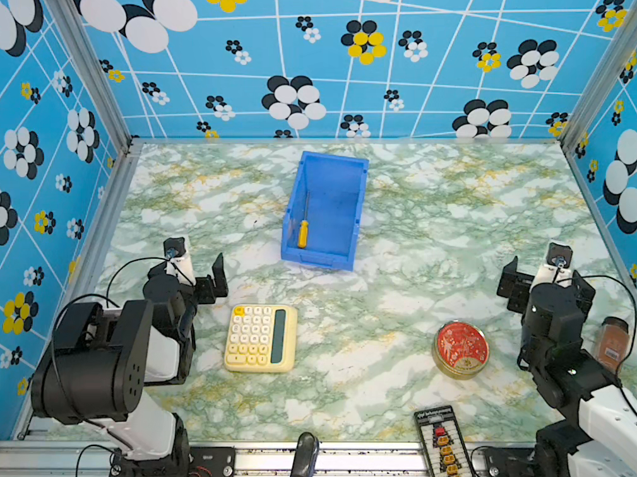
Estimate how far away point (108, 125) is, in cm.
119.5
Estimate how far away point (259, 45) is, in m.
1.06
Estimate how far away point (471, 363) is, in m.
0.83
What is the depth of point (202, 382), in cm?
84.9
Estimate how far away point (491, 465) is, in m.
0.75
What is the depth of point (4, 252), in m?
0.82
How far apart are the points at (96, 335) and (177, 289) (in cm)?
19.4
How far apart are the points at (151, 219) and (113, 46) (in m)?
0.40
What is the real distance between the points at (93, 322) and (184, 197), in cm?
58.1
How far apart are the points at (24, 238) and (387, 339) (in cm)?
71.3
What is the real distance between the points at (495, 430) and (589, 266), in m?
0.42
